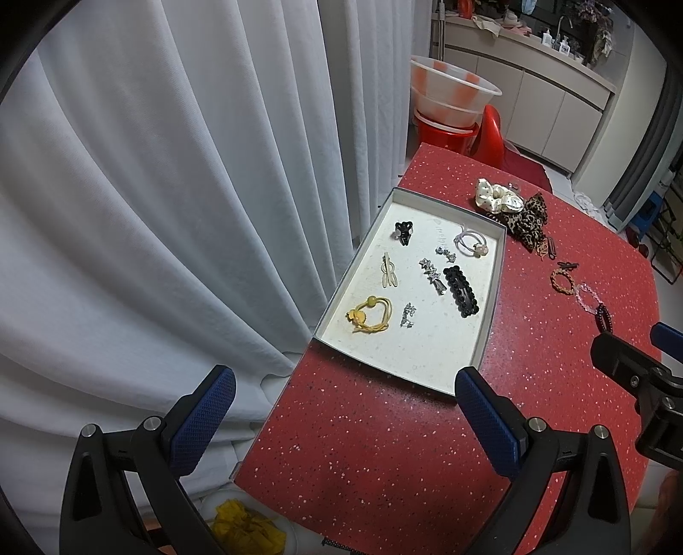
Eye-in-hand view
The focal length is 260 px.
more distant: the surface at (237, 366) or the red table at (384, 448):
The surface at (237, 366).
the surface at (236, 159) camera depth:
32.2 centimetres.
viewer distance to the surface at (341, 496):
25.8 centimetres.
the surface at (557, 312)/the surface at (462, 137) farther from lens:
The surface at (462, 137).
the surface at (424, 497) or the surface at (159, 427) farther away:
The surface at (424, 497).
